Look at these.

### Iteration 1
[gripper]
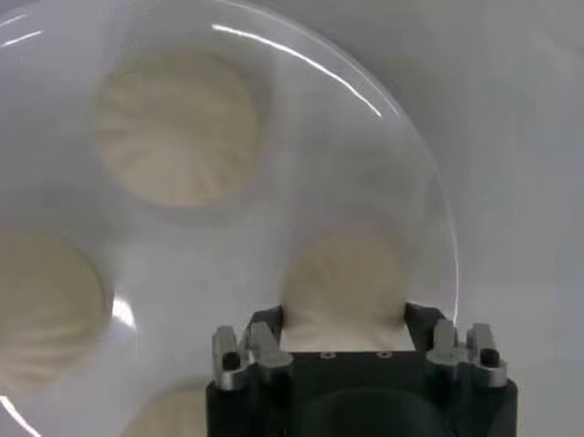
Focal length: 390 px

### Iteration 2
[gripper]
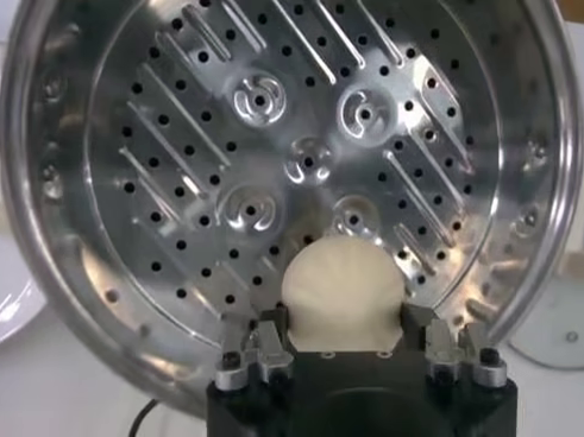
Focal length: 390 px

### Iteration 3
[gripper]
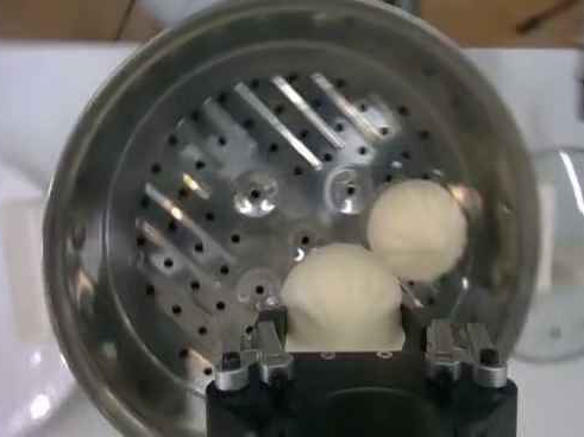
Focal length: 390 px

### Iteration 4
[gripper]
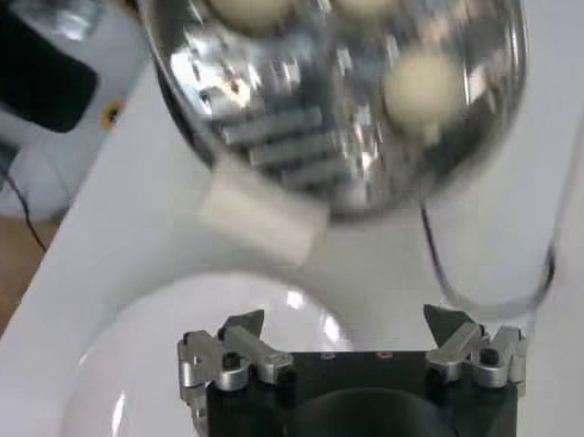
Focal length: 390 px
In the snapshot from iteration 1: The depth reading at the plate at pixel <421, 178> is 225 millimeters.
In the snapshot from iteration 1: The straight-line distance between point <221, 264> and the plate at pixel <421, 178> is 127 millimeters.
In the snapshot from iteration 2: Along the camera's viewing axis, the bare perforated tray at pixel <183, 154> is 261 millimeters out.
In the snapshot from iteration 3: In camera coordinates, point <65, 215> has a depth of 216 millimeters.
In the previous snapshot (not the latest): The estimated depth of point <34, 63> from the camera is 400 millimeters.
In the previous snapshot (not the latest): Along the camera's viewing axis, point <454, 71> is 231 millimeters out.
